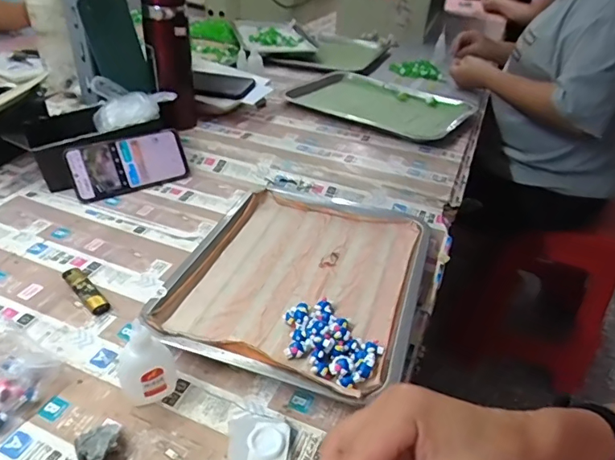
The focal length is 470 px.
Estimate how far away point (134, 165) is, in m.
0.695
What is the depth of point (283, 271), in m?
0.534
